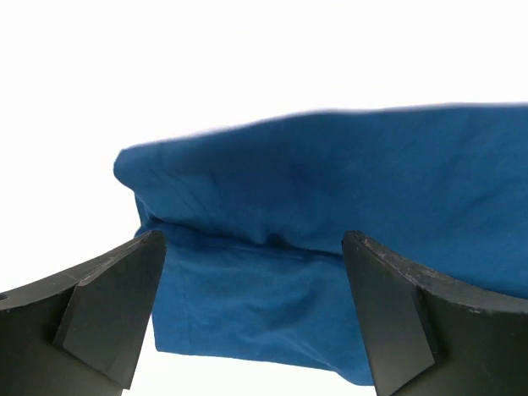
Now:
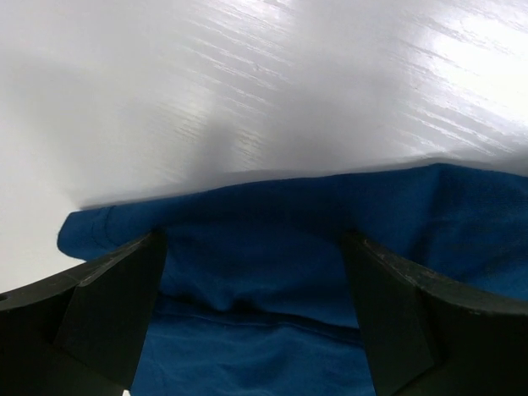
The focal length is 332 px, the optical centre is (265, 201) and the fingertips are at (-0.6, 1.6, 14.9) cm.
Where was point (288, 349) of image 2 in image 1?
[315, 289]
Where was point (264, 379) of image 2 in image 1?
[290, 318]
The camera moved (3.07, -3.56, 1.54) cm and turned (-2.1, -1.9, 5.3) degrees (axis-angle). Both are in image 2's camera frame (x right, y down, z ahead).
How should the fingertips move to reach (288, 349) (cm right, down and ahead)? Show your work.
In image 1: (315, 289)
Lens distortion: small
Without the rotation = (315, 289) rotated by (2.1, 1.9, -5.3) degrees = (333, 271)
Shift in y = 271 - 349 = -78 px
Pixels from centre = 271 - 201 = 70 px
Depth = (focal length * move down - pixels from centre * move ahead) / shift = (332 * (-3.56) - 70 * 1.54) / (-78) = (-1181.92 - 107.8) / (-78) = -1289.72 / (-78) = 16.5 cm
Right of the camera = (x - centre x) * depth / focal length = (288 - 265) * 16.5 / 332 = 1.1 cm
Down from the camera = (y - centre y) * depth / focal length = (349 - 201) * 16.5 / 332 = 7.4 cm
Offset = (right, down, depth) - fingertips = (1.1, 7.4, 16.5) - (-0.6, 1.6, 14.9) = (1.7, 5.8, 1.6) cm
If I closed now, would that point be between the fingertips? no
